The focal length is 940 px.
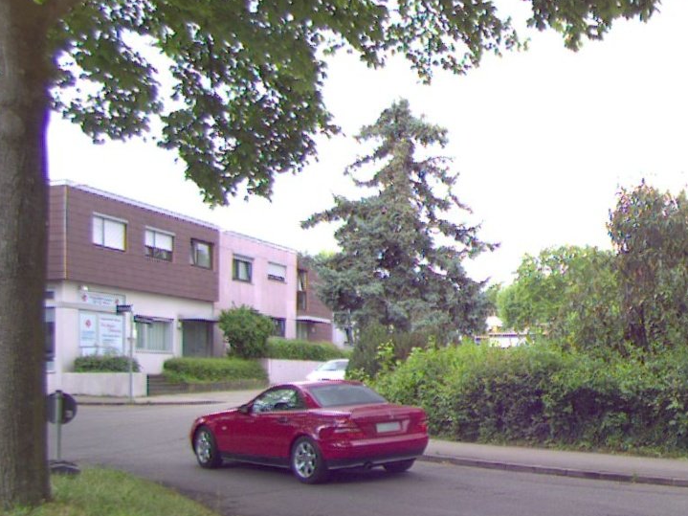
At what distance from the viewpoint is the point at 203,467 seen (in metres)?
13.3

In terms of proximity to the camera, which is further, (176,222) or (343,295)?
(176,222)

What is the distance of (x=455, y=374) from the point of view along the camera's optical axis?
17.0 m

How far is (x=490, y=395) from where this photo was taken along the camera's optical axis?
16.2 m

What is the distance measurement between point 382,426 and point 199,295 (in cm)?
3220

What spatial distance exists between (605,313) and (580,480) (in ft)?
18.4

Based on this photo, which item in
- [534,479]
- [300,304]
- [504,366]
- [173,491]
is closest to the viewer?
[173,491]

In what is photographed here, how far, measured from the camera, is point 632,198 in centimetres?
1563

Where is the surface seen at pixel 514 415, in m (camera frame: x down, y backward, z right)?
(2.55, -15.82, 2.89)

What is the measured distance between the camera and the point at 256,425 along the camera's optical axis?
13.1m

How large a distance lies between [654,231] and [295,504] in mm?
9414

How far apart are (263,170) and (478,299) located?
13.3m

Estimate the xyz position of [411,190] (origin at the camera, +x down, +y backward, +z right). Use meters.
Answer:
(-1.75, -25.89, 1.87)

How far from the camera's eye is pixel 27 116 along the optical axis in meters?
8.38

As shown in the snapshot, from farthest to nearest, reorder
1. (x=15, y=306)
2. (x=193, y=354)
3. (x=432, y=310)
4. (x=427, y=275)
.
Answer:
(x=193, y=354) > (x=427, y=275) > (x=432, y=310) > (x=15, y=306)

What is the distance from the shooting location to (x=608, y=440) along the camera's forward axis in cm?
1417

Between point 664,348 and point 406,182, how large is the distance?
1164 cm

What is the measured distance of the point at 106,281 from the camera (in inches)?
1491

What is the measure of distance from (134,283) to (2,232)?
3161 cm

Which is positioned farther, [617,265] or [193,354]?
[193,354]

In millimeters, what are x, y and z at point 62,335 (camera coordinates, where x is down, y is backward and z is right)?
(2719, -35435, -9556)

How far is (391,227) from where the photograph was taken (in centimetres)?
2443

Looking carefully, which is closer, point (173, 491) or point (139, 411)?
point (173, 491)
